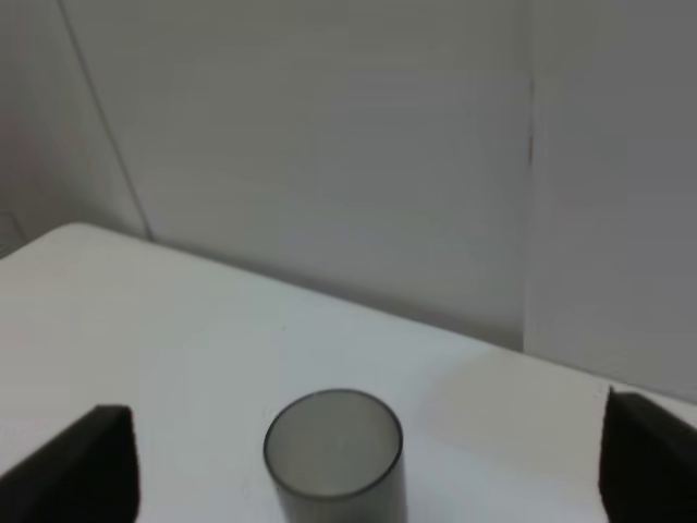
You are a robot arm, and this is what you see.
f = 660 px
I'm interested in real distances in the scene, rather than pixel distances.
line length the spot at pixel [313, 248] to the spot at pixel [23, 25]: 0.380 metres
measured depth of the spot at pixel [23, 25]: 0.682 metres
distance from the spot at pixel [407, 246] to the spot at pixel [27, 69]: 0.472 metres
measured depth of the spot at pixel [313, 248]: 0.625 metres
